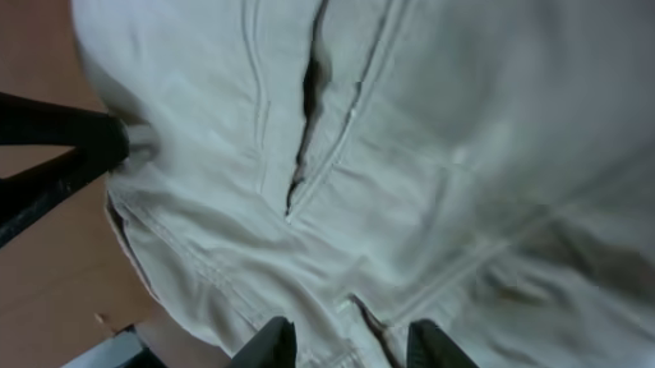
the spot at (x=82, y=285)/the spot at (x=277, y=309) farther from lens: The spot at (x=82, y=285)
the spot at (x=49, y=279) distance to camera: 30.3 in
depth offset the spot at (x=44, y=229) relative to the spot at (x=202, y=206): 21.9 in
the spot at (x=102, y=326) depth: 33.1 in
